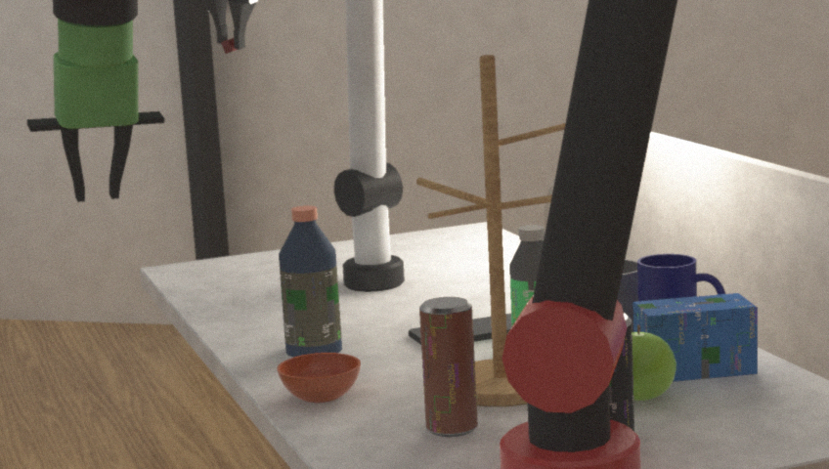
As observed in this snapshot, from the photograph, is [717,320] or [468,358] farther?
[717,320]

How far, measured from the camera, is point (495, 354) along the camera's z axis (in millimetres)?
1667

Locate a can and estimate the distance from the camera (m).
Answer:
(449, 366), 1.518 m

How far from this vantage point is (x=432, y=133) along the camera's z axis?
4625 millimetres

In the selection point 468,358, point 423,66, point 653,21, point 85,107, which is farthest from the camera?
point 423,66

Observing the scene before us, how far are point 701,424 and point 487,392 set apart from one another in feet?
0.755

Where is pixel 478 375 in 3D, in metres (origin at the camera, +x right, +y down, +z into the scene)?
(0.070, 0.155, 1.683)

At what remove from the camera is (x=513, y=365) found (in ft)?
4.463

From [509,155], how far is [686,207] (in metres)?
2.305

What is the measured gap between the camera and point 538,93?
450.3 centimetres

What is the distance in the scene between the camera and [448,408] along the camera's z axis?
1.528 metres

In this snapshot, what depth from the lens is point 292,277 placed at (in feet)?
5.934

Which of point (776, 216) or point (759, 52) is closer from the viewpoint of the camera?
point (776, 216)

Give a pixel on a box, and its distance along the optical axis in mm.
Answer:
(704, 333), 1661 mm

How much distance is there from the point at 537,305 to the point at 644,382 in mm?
268

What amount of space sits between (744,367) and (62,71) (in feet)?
2.602

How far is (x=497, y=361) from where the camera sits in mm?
1667

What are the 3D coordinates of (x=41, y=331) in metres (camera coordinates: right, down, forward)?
(-1.225, 0.320, 5.034)

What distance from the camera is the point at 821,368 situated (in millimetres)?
1996
